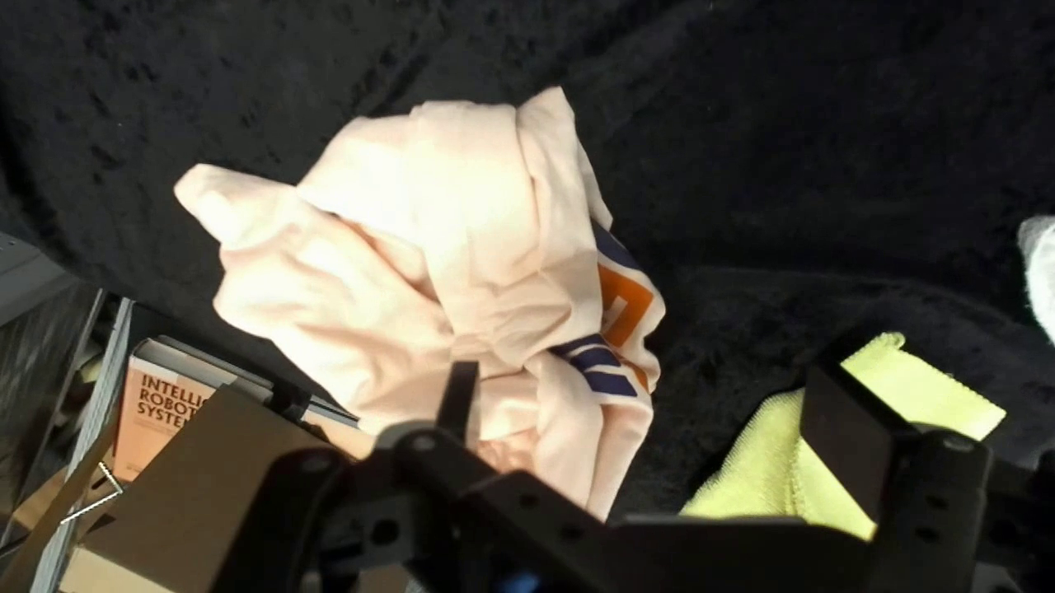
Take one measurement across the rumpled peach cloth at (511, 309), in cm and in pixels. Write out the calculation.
True span ≈ 16.1 cm
Opposite edges: (302, 370), (642, 272)
Span in pixels = √((642 − 302)² + (370 − 272)²) = 354 px
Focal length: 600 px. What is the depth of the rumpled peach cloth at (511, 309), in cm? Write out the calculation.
Distance = focal length × true span ÷ span in pixels = 600 × 16.1 ÷ 354 = 27.3 cm
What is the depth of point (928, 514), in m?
0.088
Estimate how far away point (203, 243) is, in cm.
32.2
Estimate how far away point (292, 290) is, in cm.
28.0
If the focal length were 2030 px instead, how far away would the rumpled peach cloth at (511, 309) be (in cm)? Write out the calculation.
Distance = focal length × true span ÷ span in pixels = 2030 × 16.1 ÷ 354 = 92.3 cm
